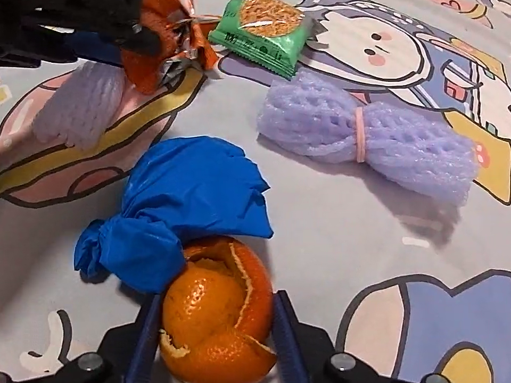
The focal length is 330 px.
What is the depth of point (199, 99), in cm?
21.3
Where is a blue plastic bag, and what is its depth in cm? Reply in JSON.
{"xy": [192, 188], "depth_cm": 13.2}
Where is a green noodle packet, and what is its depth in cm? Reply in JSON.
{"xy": [263, 30], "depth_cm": 21.6}
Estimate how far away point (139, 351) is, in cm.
8.7
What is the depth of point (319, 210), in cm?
16.2
